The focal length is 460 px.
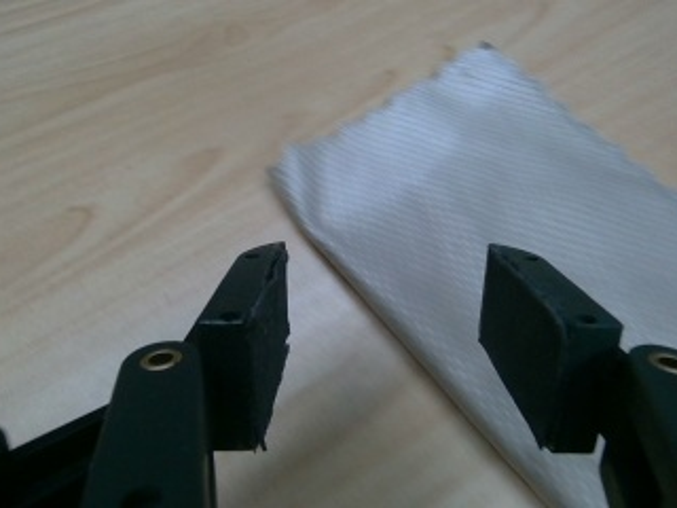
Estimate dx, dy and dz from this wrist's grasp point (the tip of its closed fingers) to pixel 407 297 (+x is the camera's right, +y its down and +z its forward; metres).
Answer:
(0.012, 0.006, 0.034)

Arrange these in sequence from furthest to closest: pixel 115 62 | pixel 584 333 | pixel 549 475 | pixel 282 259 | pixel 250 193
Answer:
1. pixel 115 62
2. pixel 250 193
3. pixel 549 475
4. pixel 282 259
5. pixel 584 333

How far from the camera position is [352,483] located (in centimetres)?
12.1

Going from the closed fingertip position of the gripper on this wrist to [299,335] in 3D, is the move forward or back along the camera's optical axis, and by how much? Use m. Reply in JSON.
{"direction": "forward", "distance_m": 0.027}

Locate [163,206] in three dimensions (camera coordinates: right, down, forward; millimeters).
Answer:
(-61, -17, 162)

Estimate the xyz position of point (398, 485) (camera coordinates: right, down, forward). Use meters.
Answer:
(0.016, 0.061, 0.121)

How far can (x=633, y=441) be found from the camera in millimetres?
62

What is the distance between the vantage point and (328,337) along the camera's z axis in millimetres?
140

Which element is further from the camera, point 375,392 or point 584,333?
point 375,392

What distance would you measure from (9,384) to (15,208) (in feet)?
0.21

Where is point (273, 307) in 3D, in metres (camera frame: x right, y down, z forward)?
(-0.012, 0.010, 0.087)

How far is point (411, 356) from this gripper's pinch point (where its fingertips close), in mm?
36

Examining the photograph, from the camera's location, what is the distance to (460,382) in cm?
13.5

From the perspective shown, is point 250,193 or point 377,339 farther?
point 250,193

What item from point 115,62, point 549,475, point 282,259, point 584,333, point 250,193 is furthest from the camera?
point 115,62

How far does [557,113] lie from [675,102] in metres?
0.06

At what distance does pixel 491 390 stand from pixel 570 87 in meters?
0.14

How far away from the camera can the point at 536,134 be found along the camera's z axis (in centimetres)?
18.5

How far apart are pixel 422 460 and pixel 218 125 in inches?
5.51

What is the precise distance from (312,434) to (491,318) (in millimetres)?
62

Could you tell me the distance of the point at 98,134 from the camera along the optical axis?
0.18m

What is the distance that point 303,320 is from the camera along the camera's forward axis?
14.3 centimetres

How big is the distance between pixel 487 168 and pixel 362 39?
88 millimetres

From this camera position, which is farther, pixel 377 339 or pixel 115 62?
pixel 115 62

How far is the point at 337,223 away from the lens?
0.16 meters

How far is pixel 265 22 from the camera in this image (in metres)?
0.21

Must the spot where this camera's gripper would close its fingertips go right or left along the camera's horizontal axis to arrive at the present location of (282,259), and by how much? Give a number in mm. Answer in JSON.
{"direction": "left", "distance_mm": 22}
